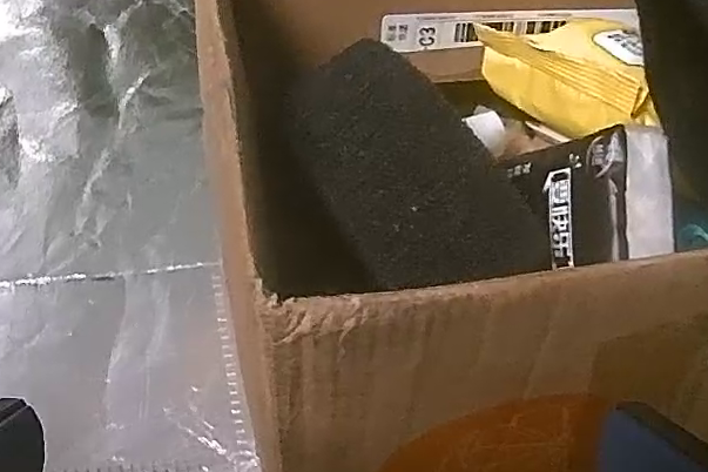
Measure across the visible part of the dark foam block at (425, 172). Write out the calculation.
True span: about 4.7 cm
Opposite edges: (338, 232), (477, 138)
Span in the image = sqrt((477 - 338)^2 + (232 - 138)^2) = 168 px
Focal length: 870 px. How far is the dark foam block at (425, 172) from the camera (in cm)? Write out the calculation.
Depth = focal length * true span / span in the image = 870 * 4.7 / 168 = 24.3 cm
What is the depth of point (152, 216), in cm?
40.3
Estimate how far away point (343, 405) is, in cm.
19.7
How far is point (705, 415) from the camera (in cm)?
24.1
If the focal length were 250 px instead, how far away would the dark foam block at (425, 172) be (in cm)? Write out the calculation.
Depth = focal length * true span / span in the image = 250 * 4.7 / 168 = 7.0 cm
